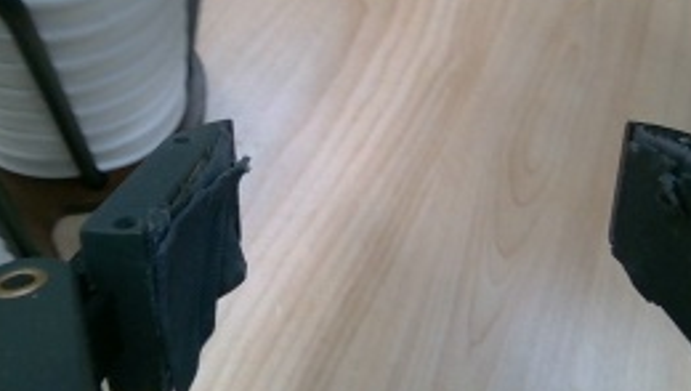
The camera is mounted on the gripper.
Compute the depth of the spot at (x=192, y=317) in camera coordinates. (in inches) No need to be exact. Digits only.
3
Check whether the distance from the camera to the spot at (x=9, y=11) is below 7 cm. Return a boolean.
False
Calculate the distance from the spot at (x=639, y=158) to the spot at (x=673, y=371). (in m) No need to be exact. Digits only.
0.22
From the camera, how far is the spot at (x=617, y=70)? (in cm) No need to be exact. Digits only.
35
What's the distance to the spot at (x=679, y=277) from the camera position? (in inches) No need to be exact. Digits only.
3
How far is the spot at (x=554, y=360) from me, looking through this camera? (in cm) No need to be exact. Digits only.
26
